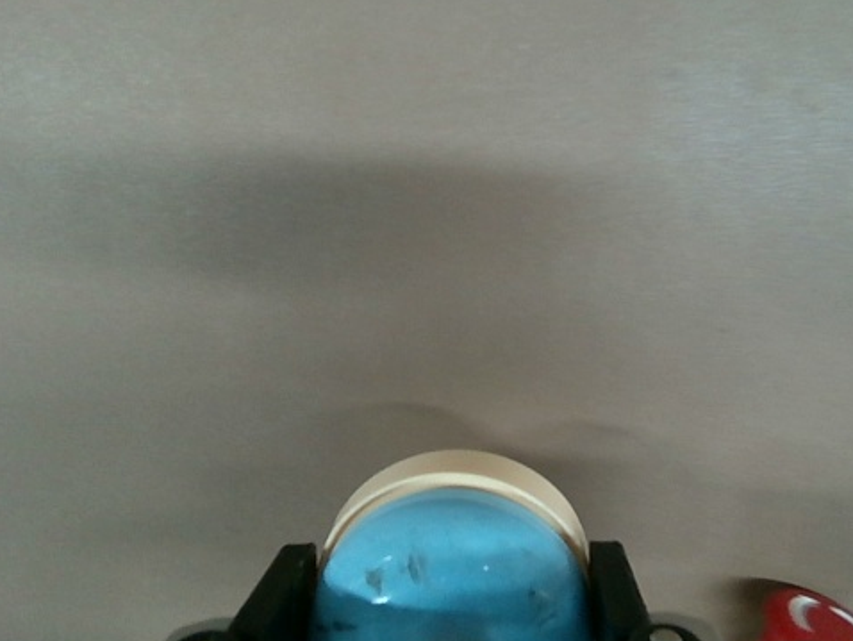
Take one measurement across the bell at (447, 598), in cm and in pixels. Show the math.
Physical size ≈ 5.3 cm
Edges: (314, 598), (589, 598)
Size in the image = 589 - 314 = 275 px
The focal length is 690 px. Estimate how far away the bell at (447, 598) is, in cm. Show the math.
Distance from the camera = focal length · physical size / size in the image = 690 · 5.3 / 275 = 13.3 cm
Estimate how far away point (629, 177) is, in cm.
17.9
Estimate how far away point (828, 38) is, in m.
0.169
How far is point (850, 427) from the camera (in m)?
0.189
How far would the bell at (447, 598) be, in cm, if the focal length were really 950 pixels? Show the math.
Distance from the camera = focal length · physical size / size in the image = 950 · 5.3 / 275 = 18.3 cm
